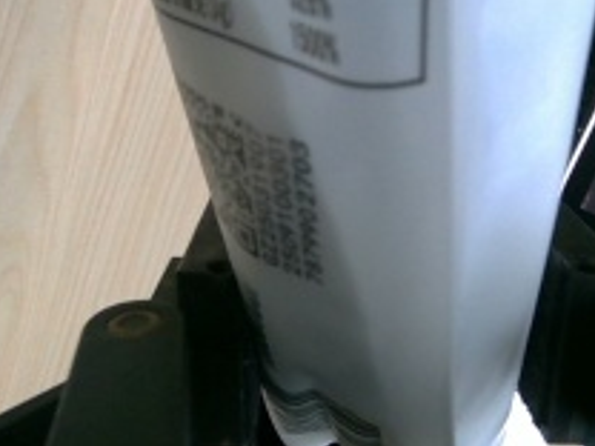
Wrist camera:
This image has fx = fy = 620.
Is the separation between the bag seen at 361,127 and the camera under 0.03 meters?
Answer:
no
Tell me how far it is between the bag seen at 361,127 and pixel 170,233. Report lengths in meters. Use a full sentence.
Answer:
The direct distance between the bag seen at 361,127 and pixel 170,233 works out to 0.310 meters.
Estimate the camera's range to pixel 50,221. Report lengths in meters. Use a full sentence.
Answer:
Seen from the camera, pixel 50,221 lies at a depth of 0.258 meters.
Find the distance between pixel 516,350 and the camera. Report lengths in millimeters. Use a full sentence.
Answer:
The camera is separated from pixel 516,350 by 77 millimeters.
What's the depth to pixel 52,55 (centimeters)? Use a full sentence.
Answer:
Pixel 52,55 appears at a camera distance of 21.9 centimeters.
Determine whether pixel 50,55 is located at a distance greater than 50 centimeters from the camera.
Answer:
no
